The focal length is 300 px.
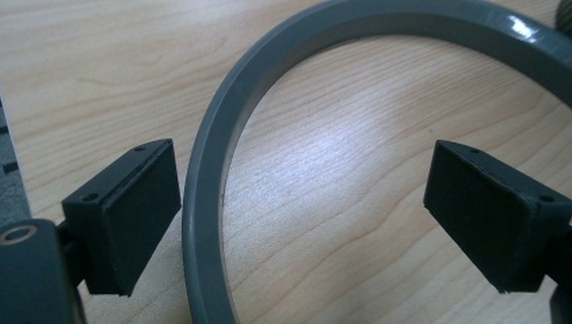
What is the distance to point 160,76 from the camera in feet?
0.491

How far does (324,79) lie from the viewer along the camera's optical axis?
163 millimetres

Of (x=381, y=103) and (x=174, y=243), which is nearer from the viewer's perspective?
(x=174, y=243)

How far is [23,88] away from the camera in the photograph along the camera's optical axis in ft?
0.449

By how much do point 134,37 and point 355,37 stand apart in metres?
0.125

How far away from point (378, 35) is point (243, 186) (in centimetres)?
12.7

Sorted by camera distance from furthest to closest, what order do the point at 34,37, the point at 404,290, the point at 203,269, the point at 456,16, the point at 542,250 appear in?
the point at 456,16 → the point at 34,37 → the point at 404,290 → the point at 203,269 → the point at 542,250

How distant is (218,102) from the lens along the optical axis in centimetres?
12.5

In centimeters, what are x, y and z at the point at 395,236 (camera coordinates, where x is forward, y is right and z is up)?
(13.3, 5.0, -3.4)

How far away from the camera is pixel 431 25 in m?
0.180

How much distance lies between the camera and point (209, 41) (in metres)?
0.163

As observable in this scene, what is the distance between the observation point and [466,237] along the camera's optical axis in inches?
3.21

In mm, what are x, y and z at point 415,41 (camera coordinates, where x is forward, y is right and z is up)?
(184, 81, 76)

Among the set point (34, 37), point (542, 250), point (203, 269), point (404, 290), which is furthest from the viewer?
point (34, 37)

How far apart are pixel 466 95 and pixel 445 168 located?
109 millimetres

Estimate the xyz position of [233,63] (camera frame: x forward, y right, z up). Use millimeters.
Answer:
(159, -28, 54)

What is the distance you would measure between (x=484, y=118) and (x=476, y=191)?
0.115 metres

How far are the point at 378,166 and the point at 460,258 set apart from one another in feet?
0.181

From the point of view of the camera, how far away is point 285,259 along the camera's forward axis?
12.3cm

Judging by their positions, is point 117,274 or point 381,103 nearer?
point 117,274

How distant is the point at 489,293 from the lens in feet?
0.423

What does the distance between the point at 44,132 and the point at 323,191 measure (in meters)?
0.128

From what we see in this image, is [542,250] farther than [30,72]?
No
